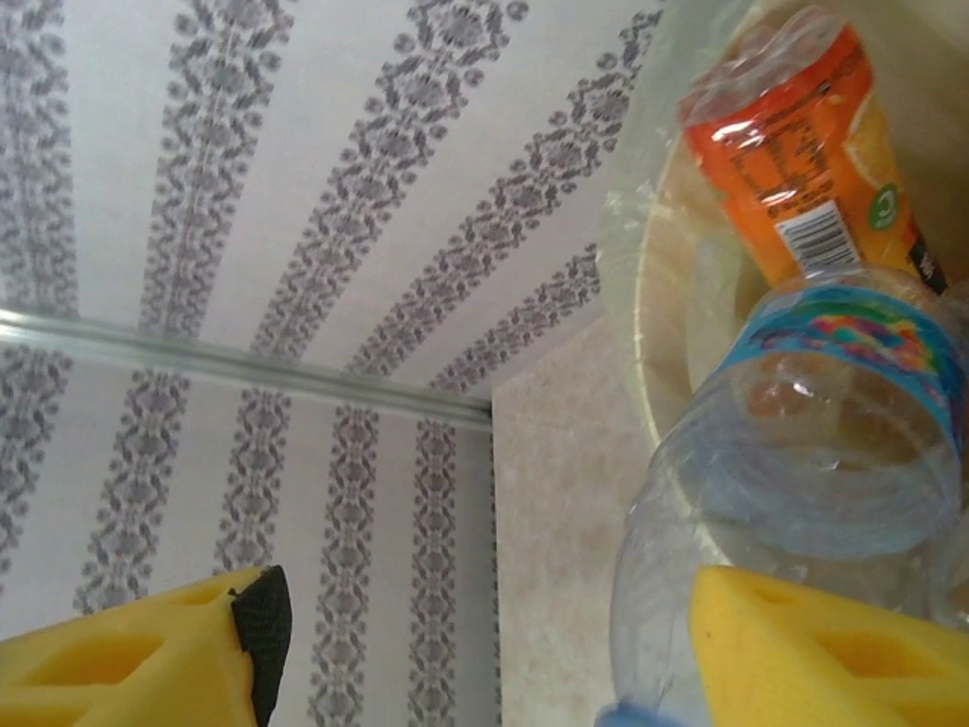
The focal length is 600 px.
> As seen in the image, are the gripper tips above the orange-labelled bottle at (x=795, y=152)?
no
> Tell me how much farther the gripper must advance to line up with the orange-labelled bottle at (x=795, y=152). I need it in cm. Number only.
13.5
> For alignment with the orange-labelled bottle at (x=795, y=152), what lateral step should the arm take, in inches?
4.0 to the right
